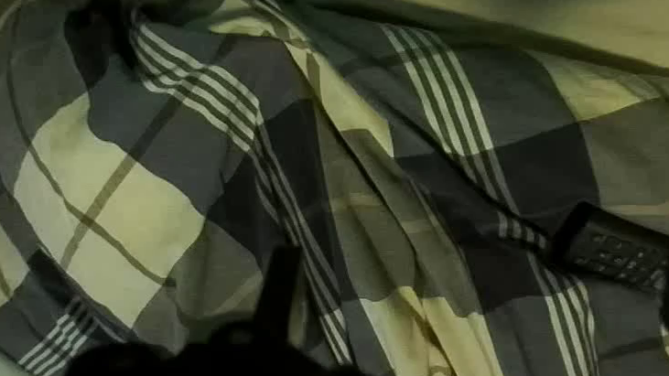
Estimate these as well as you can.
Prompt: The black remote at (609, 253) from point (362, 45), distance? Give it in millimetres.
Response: 236

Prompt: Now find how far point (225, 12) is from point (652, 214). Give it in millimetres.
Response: 333

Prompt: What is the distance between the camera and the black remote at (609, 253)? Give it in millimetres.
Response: 486

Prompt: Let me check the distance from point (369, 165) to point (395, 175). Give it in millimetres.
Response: 21

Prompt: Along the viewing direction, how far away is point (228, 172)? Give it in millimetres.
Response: 509

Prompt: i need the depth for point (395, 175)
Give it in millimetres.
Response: 480

